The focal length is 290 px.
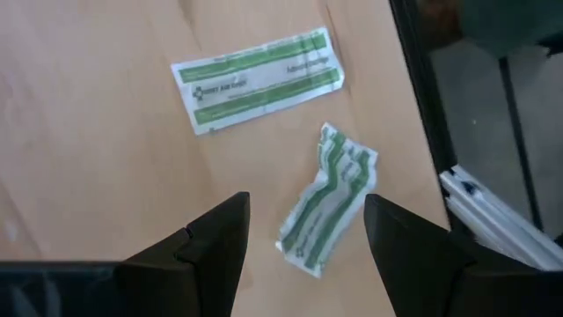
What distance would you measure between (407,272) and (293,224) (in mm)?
82

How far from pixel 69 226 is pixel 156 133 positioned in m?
0.052

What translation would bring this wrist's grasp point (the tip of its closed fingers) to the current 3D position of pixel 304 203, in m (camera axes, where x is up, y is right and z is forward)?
(-0.004, 0.002, 0.046)

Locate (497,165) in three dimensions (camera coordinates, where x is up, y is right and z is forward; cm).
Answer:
(-0.4, 16.7, 22.0)

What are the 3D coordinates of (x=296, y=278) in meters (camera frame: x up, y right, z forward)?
(-0.065, 0.007, 0.158)

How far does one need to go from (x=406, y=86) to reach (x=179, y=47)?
138mm

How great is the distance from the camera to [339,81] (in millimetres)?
162

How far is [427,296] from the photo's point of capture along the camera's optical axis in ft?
0.227

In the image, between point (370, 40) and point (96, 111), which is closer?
point (96, 111)

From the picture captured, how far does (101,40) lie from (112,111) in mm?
30

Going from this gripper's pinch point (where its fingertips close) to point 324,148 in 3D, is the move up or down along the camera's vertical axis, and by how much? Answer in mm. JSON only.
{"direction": "up", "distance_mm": 26}

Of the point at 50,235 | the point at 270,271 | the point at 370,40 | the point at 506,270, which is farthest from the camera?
the point at 370,40

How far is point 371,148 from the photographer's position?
175mm

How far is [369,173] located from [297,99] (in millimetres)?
62

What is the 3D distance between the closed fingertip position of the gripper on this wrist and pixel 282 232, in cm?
4.9

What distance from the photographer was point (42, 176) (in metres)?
0.115

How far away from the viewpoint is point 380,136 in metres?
0.177

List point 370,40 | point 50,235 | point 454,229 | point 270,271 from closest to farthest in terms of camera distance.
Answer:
point 50,235
point 270,271
point 370,40
point 454,229

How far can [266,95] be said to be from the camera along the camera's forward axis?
147 millimetres

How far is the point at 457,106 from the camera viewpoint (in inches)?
7.94

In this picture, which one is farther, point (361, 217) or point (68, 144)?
point (361, 217)

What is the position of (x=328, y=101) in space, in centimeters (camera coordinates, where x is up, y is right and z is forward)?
(3.4, 2.6, 16.3)

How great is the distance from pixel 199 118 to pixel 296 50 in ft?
0.209

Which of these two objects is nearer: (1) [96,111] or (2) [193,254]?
(2) [193,254]

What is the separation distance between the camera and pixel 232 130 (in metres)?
0.143

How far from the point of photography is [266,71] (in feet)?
0.483

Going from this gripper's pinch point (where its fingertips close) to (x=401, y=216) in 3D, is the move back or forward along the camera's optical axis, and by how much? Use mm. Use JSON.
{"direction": "back", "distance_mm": 26}
